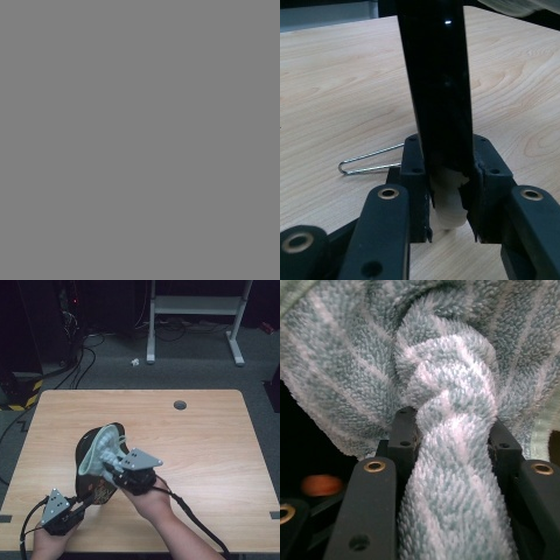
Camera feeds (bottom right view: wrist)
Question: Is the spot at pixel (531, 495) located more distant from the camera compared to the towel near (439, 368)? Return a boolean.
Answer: false

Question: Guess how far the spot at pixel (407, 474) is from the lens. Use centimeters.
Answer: Around 7.9cm.

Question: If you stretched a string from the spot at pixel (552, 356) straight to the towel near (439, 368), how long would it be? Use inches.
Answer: Around 2.2in, point to point.

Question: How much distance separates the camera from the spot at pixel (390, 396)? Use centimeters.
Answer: It's 10.3cm away.

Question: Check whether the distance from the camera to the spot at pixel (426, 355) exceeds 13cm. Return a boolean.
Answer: false

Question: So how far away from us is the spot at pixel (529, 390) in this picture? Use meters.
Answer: 0.115m.

